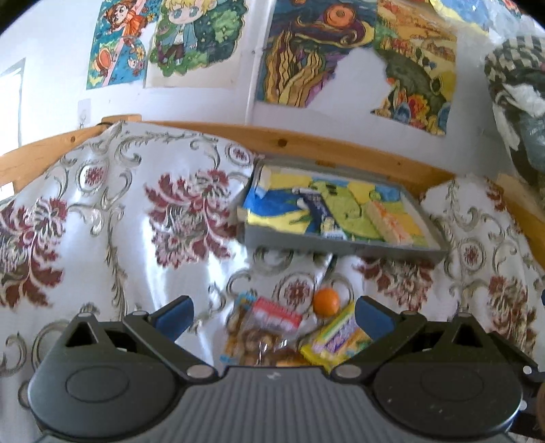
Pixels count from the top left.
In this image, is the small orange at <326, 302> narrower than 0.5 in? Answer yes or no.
No
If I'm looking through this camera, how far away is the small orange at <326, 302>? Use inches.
~11.5 in
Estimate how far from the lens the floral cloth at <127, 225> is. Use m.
~0.283 m
